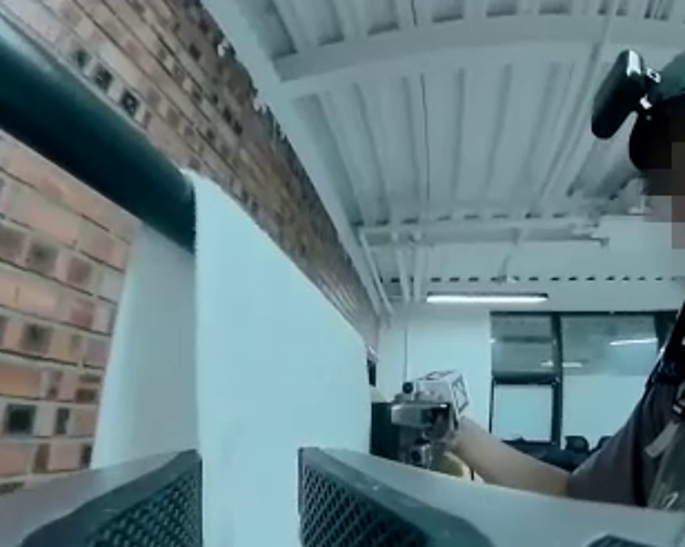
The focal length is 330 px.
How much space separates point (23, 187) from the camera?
1.098 feet

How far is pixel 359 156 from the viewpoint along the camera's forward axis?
2.18 metres

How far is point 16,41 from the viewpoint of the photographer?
0.163 ft

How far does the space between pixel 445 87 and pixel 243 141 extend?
1185mm

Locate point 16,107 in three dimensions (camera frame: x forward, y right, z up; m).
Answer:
(0.056, -0.080, 0.046)

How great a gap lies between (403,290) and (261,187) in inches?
112.98

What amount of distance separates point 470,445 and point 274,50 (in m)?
1.70

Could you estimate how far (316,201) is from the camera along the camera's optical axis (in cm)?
177.3

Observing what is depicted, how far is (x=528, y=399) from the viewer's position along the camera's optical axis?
3923mm

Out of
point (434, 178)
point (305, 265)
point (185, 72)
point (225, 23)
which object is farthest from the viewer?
point (434, 178)

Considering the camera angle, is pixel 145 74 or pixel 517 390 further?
pixel 517 390

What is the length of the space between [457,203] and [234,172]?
6.952 ft

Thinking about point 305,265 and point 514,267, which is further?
point 514,267

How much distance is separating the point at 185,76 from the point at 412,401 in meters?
0.86

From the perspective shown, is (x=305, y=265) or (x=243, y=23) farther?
(x=305, y=265)

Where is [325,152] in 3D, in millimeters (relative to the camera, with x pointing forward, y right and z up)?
(2142, -88, 787)

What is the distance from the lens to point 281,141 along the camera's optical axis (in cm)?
131.2

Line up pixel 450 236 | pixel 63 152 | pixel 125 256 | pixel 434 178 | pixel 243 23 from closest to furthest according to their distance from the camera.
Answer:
pixel 63 152 < pixel 125 256 < pixel 243 23 < pixel 434 178 < pixel 450 236

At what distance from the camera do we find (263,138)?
3.757 feet

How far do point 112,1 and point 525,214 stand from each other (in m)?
2.90

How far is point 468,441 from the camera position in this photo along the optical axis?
486 mm

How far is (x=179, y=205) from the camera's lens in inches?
4.50

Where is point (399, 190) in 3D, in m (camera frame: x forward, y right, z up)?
(2.533, 0.430, 0.617)
